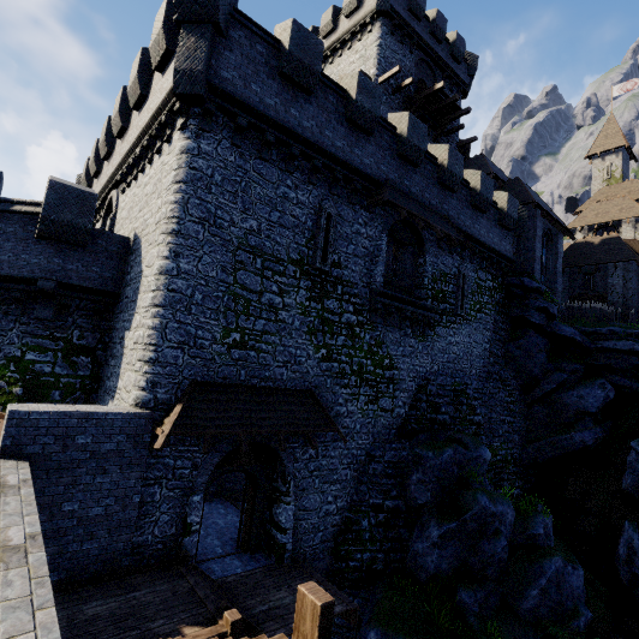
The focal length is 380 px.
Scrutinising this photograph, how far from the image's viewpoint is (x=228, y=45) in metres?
11.5

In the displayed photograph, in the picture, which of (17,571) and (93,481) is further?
(93,481)

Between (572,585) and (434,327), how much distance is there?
36.7ft

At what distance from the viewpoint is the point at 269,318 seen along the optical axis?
12.6 meters

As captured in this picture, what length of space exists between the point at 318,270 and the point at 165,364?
20.1ft

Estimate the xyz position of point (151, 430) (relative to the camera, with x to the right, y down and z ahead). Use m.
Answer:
(-4.43, 2.94, 10.35)

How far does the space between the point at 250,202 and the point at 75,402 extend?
29.9ft

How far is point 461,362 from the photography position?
19773 mm

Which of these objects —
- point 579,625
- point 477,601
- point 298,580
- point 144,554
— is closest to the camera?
point 144,554

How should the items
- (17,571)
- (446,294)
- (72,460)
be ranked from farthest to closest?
(446,294) → (72,460) → (17,571)

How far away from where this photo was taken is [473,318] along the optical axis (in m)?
20.6

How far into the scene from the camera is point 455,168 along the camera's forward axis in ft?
59.5

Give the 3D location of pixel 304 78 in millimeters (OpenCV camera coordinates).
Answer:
(-487, -8052, 12772)

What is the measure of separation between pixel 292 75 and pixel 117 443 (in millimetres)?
12161

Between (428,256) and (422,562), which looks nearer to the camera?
(422,562)

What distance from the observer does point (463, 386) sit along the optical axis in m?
19.2

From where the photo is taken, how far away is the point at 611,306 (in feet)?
100

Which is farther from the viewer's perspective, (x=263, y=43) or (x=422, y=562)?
(x=422, y=562)

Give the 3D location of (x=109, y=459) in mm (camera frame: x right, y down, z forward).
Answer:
(-5120, 3419, 9587)

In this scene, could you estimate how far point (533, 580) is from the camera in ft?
44.4

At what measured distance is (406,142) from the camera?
15944mm

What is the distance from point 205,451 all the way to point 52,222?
877 cm

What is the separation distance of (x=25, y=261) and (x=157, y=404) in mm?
7070
